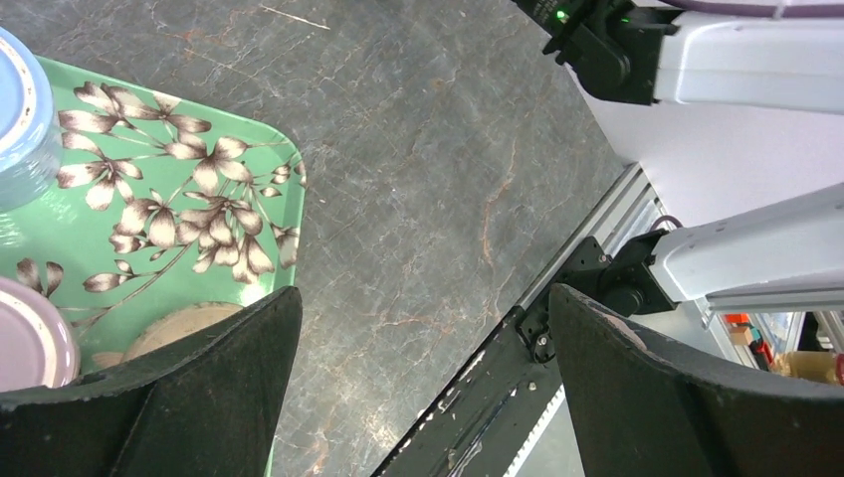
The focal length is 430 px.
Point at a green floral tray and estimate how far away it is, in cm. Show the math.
Pixel: (159, 229)
Opposite edges: (120, 352), (184, 100)
Size in the image = sqrt((184 - 120)**2 + (352 - 100)**2) = 260 px
Physical size ~ 19.6 cm
Depth = focal length * physical size / size in the image = 430 * 19.6 / 260 = 32.4 cm
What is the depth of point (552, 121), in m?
0.62
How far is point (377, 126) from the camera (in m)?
0.45
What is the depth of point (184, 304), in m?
0.33
